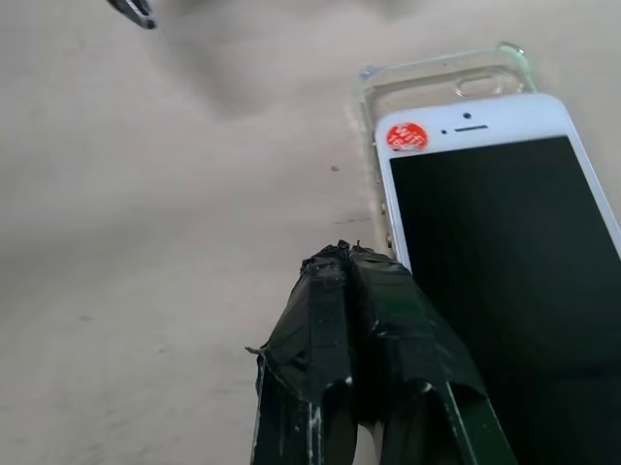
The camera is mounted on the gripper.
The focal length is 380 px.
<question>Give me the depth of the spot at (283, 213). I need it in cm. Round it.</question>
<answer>Roughly 11 centimeters.</answer>
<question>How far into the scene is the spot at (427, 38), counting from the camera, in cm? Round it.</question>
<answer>The spot at (427, 38) sits about 13 centimeters away.</answer>
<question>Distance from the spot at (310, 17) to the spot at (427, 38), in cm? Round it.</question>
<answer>Roughly 4 centimeters.</answer>
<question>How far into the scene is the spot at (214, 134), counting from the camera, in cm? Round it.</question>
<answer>I'd say 12 centimeters.</answer>
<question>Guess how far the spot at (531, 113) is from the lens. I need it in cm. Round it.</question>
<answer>About 11 centimeters from the camera.</answer>
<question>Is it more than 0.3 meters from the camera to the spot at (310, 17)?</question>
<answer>No.</answer>
